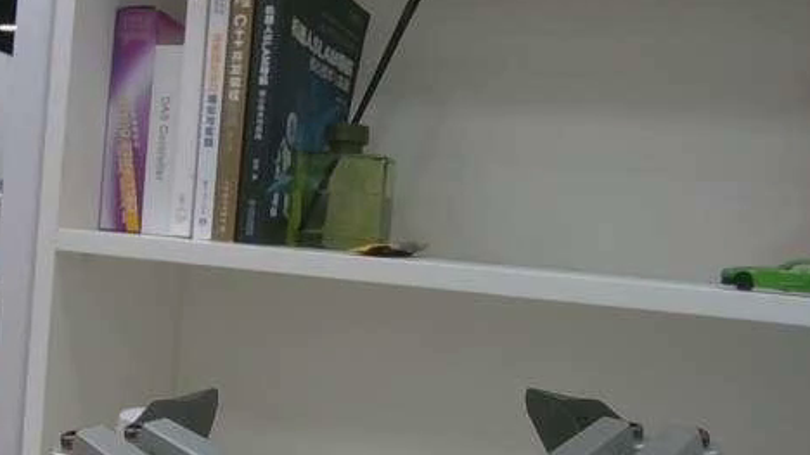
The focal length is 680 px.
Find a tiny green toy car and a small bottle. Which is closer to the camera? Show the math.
Tiny green toy car: pixel (798, 275), depth ≈ 44.3 cm
Small bottle: pixel (341, 198), depth ≈ 61.8 cm
Comparison: 44.3 < 61.8
Closer: tiny green toy car
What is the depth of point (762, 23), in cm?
64.5
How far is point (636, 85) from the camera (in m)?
0.672
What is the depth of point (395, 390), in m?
0.731
